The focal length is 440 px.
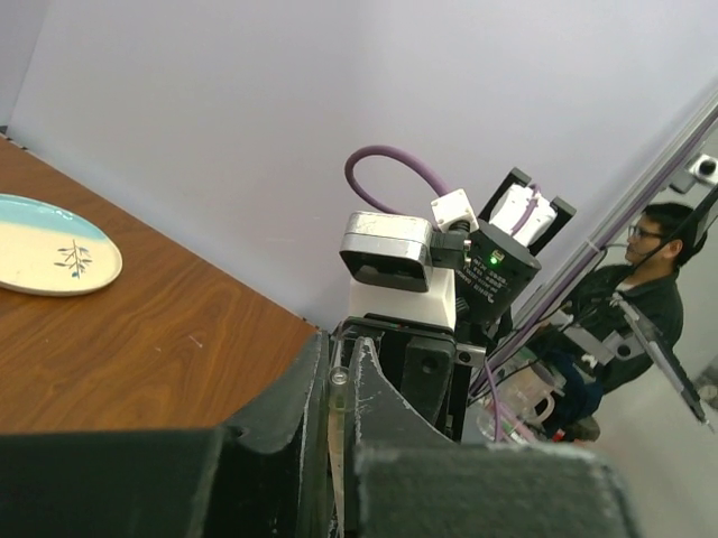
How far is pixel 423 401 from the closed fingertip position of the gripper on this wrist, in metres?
0.080

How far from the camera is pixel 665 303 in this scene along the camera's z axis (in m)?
1.371

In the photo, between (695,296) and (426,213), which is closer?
(426,213)

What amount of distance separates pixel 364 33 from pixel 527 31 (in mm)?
268

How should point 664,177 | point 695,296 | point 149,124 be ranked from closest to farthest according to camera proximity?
point 664,177 → point 149,124 → point 695,296

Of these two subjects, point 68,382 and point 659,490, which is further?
point 659,490

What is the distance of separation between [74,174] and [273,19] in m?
0.488

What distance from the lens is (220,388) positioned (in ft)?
1.878

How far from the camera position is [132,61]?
2.512 feet

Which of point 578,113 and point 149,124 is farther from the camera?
point 149,124

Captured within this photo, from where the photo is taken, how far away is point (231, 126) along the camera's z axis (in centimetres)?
79.2

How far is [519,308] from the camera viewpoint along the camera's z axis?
878mm

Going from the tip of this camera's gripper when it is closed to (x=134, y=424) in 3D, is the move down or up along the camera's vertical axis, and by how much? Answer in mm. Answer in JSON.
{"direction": "down", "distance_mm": 135}

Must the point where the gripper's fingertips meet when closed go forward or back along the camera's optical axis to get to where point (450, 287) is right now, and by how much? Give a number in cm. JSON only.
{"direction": "forward", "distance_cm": 8.7}

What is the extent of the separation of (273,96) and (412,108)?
9.69 inches

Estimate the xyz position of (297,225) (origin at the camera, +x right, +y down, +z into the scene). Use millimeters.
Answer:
(-132, -91, 848)

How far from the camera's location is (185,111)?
2.589ft

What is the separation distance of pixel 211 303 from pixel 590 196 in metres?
0.693

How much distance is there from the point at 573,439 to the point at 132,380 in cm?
149.6

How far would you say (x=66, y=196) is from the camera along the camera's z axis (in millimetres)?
721

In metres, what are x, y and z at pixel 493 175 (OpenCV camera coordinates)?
(0.229, -0.176, 0.789)

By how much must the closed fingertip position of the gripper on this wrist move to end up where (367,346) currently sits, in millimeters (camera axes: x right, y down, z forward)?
(9, -3, -20)

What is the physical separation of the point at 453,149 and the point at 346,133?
194 mm

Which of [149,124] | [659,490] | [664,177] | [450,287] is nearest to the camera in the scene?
[450,287]

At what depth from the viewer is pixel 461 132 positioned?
76.7 centimetres

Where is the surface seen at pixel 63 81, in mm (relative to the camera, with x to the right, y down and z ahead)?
(-551, -348, 786)

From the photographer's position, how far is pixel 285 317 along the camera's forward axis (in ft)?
2.689
